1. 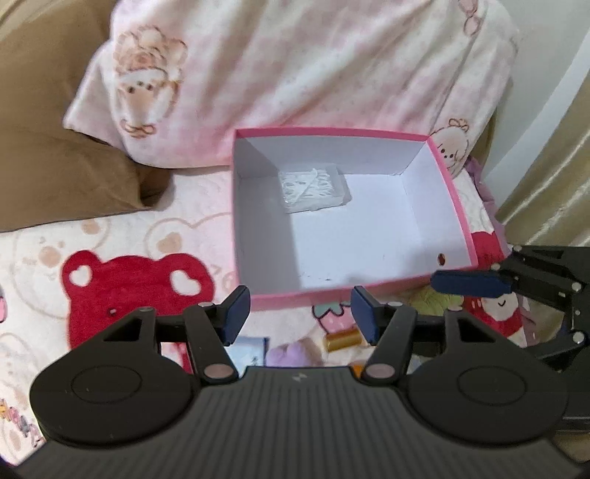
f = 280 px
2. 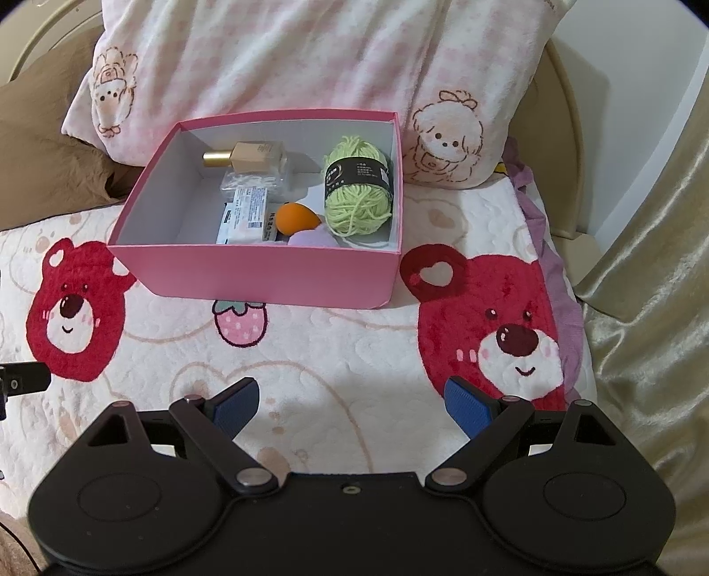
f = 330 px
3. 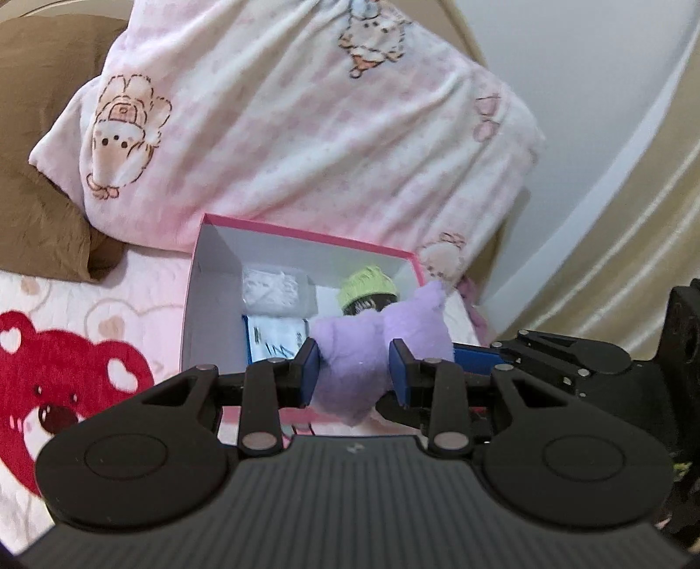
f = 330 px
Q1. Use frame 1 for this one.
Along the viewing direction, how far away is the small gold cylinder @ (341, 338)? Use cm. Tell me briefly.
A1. The depth of the small gold cylinder @ (341, 338) is 31.7 cm.

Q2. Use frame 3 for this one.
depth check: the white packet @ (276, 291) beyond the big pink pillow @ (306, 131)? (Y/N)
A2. Y.

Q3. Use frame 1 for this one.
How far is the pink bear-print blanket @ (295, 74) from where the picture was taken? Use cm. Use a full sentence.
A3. The camera is separated from the pink bear-print blanket @ (295, 74) by 30.5 cm.

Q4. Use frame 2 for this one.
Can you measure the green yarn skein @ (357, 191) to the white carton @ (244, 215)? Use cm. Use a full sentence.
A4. The green yarn skein @ (357, 191) and the white carton @ (244, 215) sit about 13.0 cm from each other.

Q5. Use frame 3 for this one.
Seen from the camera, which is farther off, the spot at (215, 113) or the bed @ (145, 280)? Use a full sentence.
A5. In terms of distance to the camera, between the spot at (215, 113) and the bed @ (145, 280) the larger belongs to the bed @ (145, 280).

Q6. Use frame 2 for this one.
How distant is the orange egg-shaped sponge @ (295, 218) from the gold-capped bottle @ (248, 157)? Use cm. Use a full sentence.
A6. The distance from the gold-capped bottle @ (248, 157) to the orange egg-shaped sponge @ (295, 218) is 10.3 cm.

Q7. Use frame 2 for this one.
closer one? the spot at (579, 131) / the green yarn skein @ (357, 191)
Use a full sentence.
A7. Comparing the spot at (579, 131) with the green yarn skein @ (357, 191), the nearer to the camera is the green yarn skein @ (357, 191).

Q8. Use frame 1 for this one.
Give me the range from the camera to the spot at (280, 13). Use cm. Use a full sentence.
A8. The camera is separated from the spot at (280, 13) by 24.1 cm.

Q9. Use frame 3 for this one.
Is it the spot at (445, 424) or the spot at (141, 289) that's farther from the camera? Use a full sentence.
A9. Depth comparison of the spot at (445, 424) and the spot at (141, 289): the farther is the spot at (141, 289).

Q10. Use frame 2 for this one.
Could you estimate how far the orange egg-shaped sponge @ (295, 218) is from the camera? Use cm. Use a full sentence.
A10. From where the picture was taken, the orange egg-shaped sponge @ (295, 218) is about 36.0 cm away.

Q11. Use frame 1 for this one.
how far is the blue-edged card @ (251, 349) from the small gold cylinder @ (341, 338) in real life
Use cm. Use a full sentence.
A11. Between the small gold cylinder @ (341, 338) and the blue-edged card @ (251, 349), the distance is 11.0 cm.

